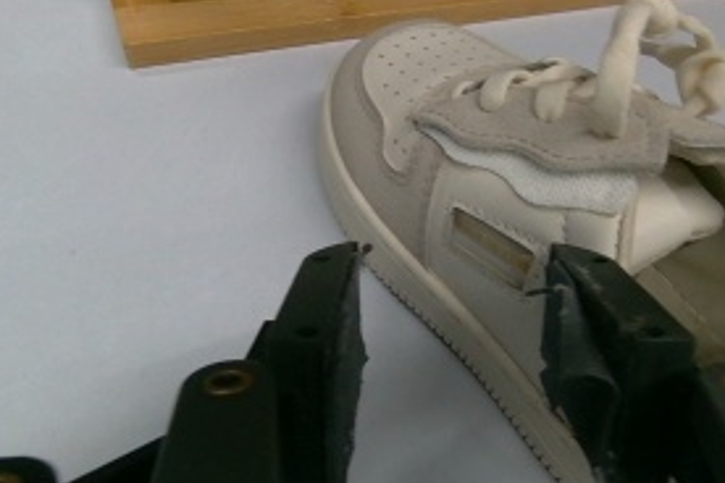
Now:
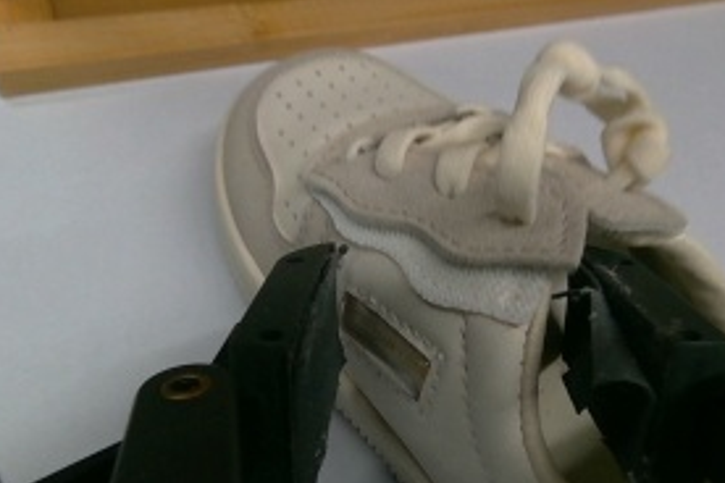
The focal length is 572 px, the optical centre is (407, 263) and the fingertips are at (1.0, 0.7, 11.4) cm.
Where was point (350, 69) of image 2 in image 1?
[440, 35]
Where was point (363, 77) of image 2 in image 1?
[453, 41]
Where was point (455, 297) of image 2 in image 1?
[556, 198]
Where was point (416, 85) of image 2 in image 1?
[497, 49]
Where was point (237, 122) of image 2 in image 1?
[343, 78]
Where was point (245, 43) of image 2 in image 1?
[335, 21]
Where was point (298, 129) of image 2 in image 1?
[401, 82]
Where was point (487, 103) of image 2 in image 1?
[565, 58]
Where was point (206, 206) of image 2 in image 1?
[309, 159]
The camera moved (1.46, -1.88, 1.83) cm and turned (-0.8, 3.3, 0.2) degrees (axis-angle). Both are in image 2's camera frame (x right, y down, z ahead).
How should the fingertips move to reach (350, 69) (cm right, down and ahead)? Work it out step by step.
Same point in image 1: (440, 35)
Lens distortion: small
Corrected for the turn = (440, 35) rotated by (0.8, -3.3, -0.2) degrees = (406, 26)
Disparity in x = 406 - 350 = 56 px
Pixels from centre = 406 - 407 = -1 px
Depth = (focal length × move right - pixels from centre × move ahead) / disparity = (572 × 1.46 - (-1) × 1.83) / 56 = (835.12 - (-1.83)) / 56 = 836.95 / 56 = 14.9 cm
Right of the camera = (x - centre x) × depth / focal length = (350 - 407) × 14.9 / 572 = -1.5 cm
Down from the camera = (y - centre y) × depth / focal length = (69 - 263) × 14.9 / 572 = -5.1 cm
Offset = (right, down, depth) - fingertips = (-1.5, -5.1, 14.9) - (1.0, 0.7, 11.4) = (-2.5, -5.8, 3.5) cm
Between the fingers? no
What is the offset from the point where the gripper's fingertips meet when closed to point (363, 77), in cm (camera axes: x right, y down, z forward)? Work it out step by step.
Same point in image 1: (453, 41)
Lens distortion: small
Corrected for the turn = (453, 41) rotated by (0.8, -3.3, -0.2) degrees = (419, 32)
Disparity in x = 419 - 363 = 56 px
Pixels from centre = 419 - 407 = 12 px
Depth = (focal length × move right - pixels from centre × move ahead) / disparity = (572 × 1.46 - 12 × 1.83) / 56 = (835.12 - 21.96) / 56 = 813.16 / 56 = 14.5 cm
Right of the camera = (x - centre x) × depth / focal length = (363 - 407) × 14.5 / 572 = -1.1 cm
Down from the camera = (y - centre y) × depth / focal length = (77 - 263) × 14.5 / 572 = -4.7 cm
Offset = (right, down, depth) - fingertips = (-1.1, -4.7, 14.5) - (1.0, 0.7, 11.4) = (-2.1, -5.4, 3.1) cm
Between the fingers? no
